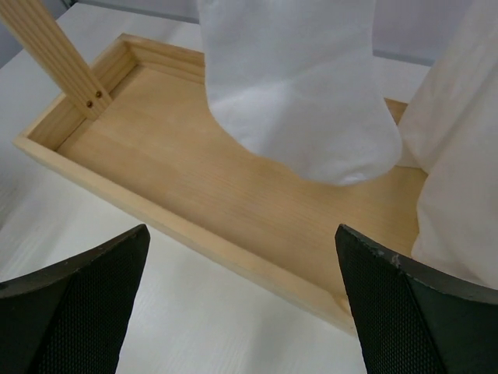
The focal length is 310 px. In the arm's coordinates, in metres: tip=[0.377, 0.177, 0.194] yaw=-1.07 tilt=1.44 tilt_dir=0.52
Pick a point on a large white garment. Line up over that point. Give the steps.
Large white garment: at (448, 126)
Spot straight below the gripper: (272, 307)
Offset right in the image ≈ 0.157 m
Offset up in the image ≈ 0.110 m
Image right, in the arm's axes = (cos(yaw), sin(yaw)) = (cos(-1.07), sin(-1.07)) = (0.480, -0.877)
Image up, in the arm's axes = (-sin(yaw), cos(yaw)) = (0.877, 0.480)
Move = offset right × image right + offset up × image up = 0.157 × (0.480, -0.877) + 0.110 × (0.877, 0.480) = (0.172, -0.085) m
Target = tip + move = (0.377, 0.177) + (0.172, -0.085) = (0.549, 0.092) m
Distance to move = √(0.172² + (-0.085)²) = 0.192 m
Lined up to begin with (within 0.02 m)? 0.192 ≥ 0.02, so no
